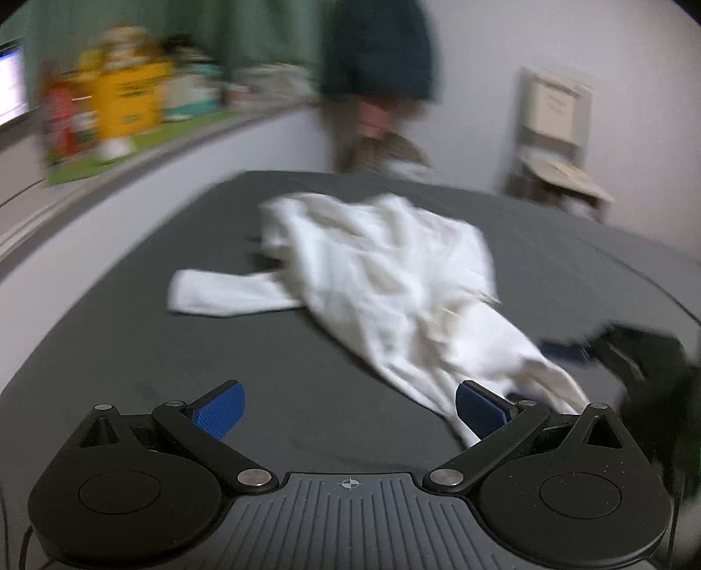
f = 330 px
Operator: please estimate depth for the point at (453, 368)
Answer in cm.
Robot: 31.2
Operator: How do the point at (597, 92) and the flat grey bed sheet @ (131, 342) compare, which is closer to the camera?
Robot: flat grey bed sheet @ (131, 342)
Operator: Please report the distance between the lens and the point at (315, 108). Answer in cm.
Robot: 129.1
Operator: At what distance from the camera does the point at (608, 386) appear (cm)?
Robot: 31.8
